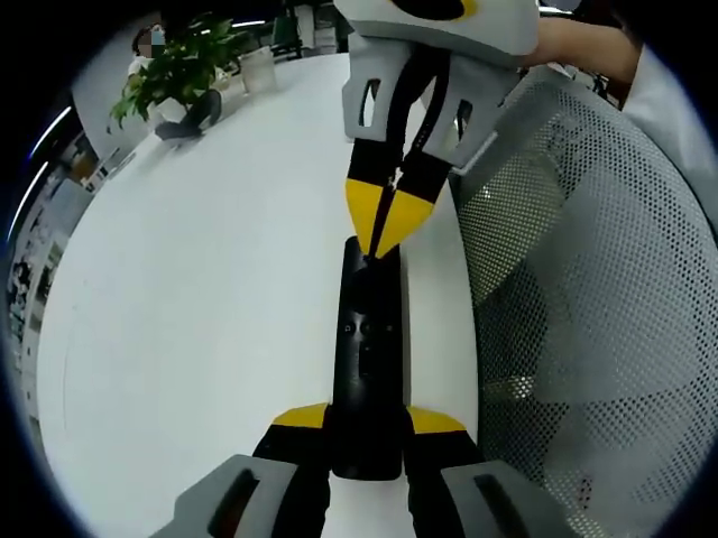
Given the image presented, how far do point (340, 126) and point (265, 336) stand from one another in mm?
288

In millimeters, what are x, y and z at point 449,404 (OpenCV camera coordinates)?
(51, 77, 135)

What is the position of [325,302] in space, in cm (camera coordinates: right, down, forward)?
(-3.2, 1.2, 16.7)

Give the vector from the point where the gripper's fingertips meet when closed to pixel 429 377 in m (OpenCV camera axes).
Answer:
(0.041, 0.009, 0.019)

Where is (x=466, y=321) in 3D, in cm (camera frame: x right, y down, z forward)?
(6.8, 2.6, 15.9)

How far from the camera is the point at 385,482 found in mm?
113

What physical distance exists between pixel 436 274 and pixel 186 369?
0.216m

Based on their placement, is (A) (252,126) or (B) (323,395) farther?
(A) (252,126)

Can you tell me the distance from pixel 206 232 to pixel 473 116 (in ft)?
0.817

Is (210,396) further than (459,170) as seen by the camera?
Yes

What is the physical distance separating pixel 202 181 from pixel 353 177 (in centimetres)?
26.3

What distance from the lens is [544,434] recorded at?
4.40 inches

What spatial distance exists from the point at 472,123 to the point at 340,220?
0.440ft

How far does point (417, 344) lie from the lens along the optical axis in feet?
0.502

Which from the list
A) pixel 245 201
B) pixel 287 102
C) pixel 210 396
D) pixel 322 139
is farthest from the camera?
pixel 287 102

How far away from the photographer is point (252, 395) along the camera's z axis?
0.451 ft

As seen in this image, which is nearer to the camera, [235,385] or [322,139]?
[235,385]

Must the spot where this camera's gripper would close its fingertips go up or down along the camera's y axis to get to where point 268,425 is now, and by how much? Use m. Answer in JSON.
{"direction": "down", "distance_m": 0.044}

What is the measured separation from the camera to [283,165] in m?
0.239

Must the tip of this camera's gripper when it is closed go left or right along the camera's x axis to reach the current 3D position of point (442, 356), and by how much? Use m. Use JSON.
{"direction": "right", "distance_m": 0.051}

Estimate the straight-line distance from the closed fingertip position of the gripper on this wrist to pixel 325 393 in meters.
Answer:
0.036

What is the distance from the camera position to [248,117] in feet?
1.074

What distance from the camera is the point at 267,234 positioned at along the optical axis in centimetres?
19.4

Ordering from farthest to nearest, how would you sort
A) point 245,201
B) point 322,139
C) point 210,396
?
point 322,139 > point 245,201 > point 210,396

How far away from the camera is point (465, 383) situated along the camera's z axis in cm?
14.1

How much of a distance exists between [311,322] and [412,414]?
3.67 inches

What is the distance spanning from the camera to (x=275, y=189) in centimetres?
21.9
